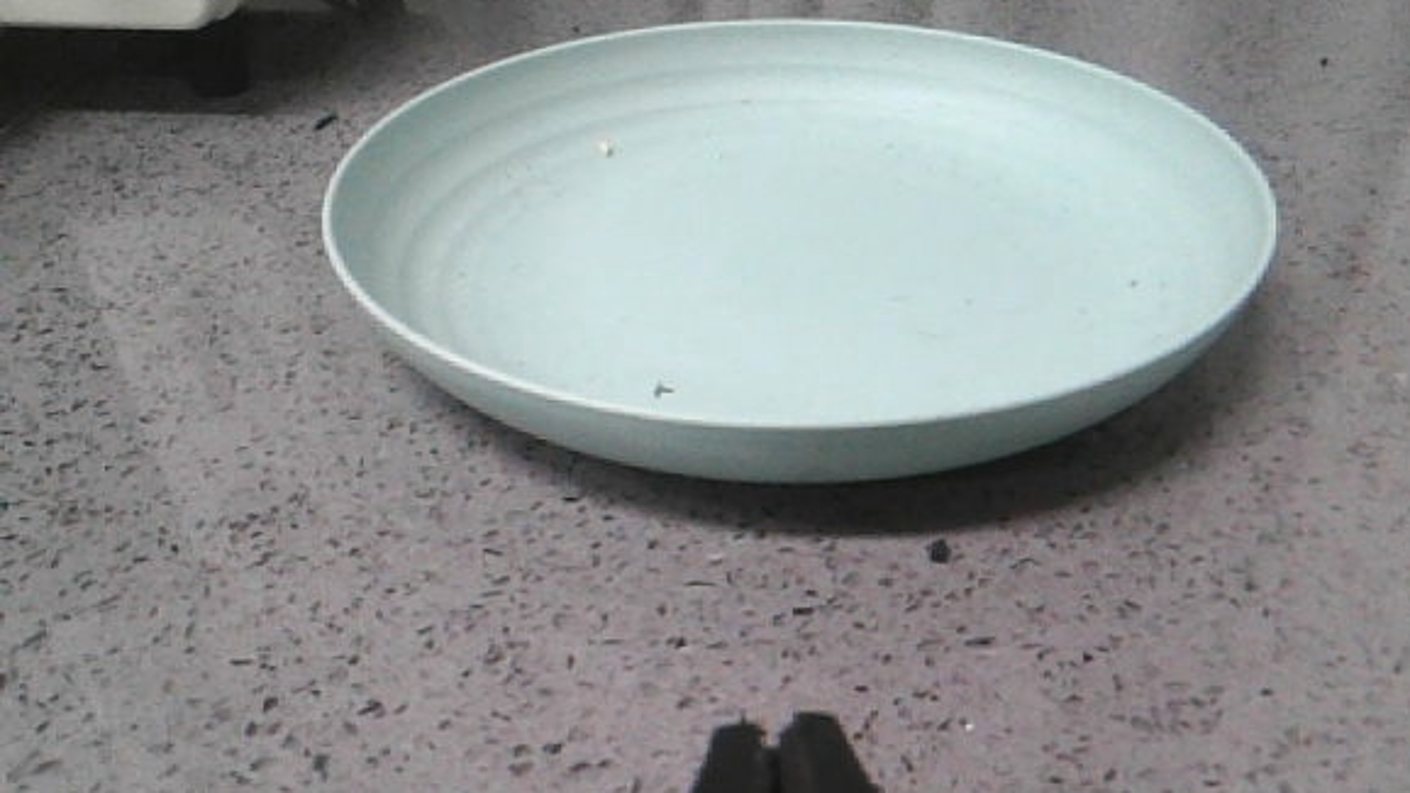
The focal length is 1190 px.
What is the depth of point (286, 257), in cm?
28.5
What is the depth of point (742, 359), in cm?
24.6
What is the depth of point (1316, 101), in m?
0.370
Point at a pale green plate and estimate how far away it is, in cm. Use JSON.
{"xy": [750, 252], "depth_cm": 28.1}
